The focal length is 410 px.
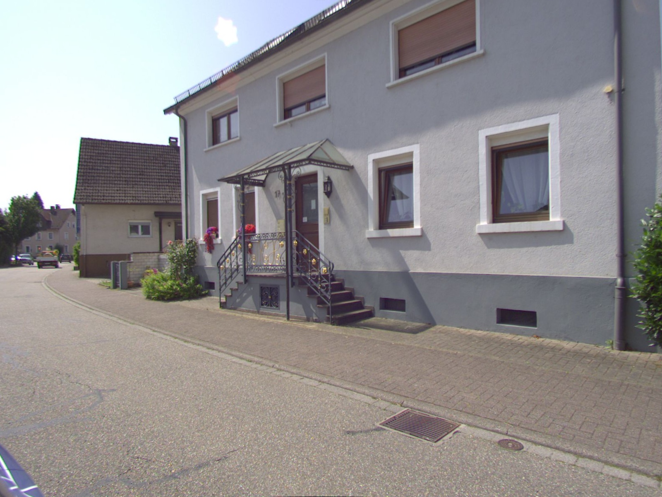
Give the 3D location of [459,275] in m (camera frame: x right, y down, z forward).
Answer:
(2.15, 0.44, 6.98)

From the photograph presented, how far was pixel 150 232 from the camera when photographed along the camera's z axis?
3333 cm

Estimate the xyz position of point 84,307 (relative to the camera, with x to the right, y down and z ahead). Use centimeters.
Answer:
(-712, 166, 1177)

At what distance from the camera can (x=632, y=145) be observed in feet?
17.6

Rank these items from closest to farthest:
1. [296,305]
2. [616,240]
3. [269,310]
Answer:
[616,240], [296,305], [269,310]

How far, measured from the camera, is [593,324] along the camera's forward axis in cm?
562

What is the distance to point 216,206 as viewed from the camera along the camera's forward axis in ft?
41.1

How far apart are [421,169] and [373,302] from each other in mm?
2630

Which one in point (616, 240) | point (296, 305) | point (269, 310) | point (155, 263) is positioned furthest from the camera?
point (155, 263)

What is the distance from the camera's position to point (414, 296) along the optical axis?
24.7ft

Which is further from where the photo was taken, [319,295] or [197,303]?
[197,303]

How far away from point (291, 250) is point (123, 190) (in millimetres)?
22186

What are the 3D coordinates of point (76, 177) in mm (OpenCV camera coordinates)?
(-16093, -4390, 25741)

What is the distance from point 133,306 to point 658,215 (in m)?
11.5

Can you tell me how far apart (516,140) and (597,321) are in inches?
112

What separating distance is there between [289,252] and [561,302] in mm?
4737

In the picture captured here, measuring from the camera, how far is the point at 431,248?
24.2ft

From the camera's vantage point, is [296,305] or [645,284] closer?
[645,284]

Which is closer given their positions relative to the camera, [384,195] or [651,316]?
[651,316]

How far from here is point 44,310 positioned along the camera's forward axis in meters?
11.3

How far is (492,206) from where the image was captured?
671cm

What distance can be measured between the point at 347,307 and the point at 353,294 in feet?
1.65

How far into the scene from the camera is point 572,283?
5839mm
